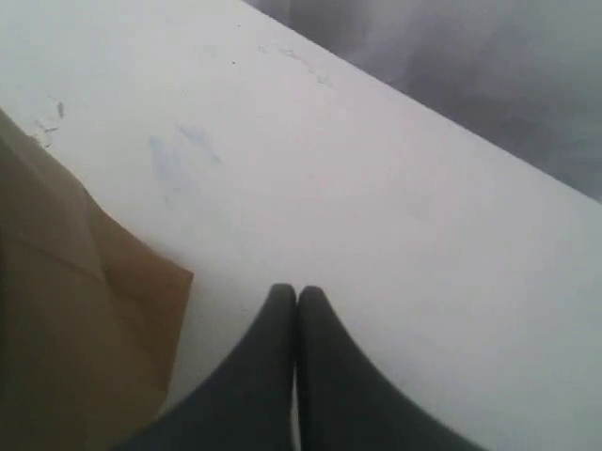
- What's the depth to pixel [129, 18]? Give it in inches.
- About 19.2 in.
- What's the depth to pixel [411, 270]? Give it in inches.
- About 16.7 in.
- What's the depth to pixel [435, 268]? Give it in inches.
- About 16.7 in.
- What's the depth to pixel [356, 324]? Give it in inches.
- About 15.8 in.
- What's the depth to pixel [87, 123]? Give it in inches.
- About 17.5 in.
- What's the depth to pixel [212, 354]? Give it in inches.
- About 15.1 in.
